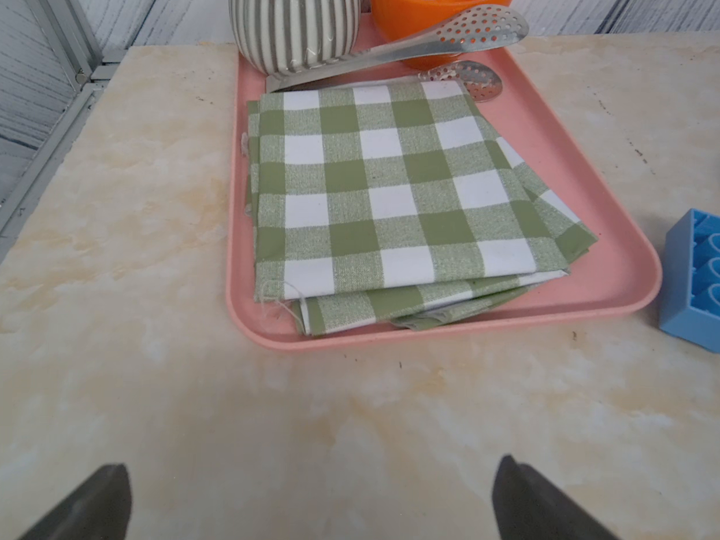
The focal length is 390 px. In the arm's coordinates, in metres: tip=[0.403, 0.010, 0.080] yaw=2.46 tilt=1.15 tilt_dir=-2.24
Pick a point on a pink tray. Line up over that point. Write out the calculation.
Pink tray: pixel (395, 337)
Where the gripper would land: (310, 519)
Gap right in the picture ≈ 0.041 m
Gap up in the picture ≈ 0.063 m
Picture right, in the arm's axes = (cos(yaw), sin(yaw)) = (cos(2.46), sin(2.46)) = (-0.777, 0.630)
Picture up, in the arm's axes = (-sin(yaw), cos(yaw)) = (-0.630, -0.777)
Move = gap right × picture right + gap up × picture up = 0.041 × (-0.777, 0.630) + 0.063 × (-0.630, -0.777) = (-0.072, -0.023) m
New position = tip + move = (0.403, 0.010) + (-0.072, -0.023) = (0.331, -0.013) m
Distance to move = √((-0.072)² + (-0.023)²) = 0.076 m
Lined up before the move (within 0.02 m)? 0.076 ≥ 0.02, so no
